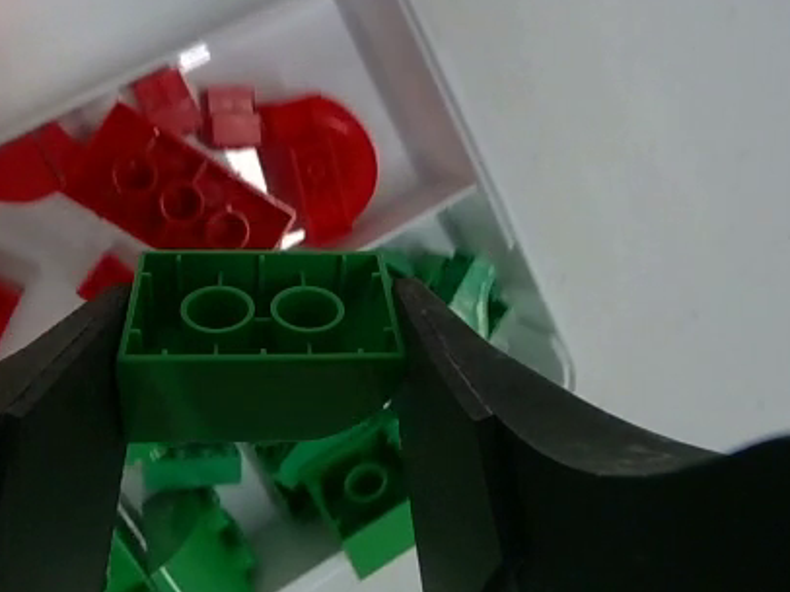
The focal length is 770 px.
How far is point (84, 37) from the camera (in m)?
0.251
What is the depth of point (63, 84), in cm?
24.9
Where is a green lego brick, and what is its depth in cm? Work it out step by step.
Pixel: (279, 369)
Edges: (123, 346), (401, 346)
Apparent size = 401 - 123 = 278 px
Physical size ≈ 4.7 cm
Distance from the camera = focal length × physical size / apparent size = 770 × 4.7 / 278 = 13.0 cm
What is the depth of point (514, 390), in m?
0.089
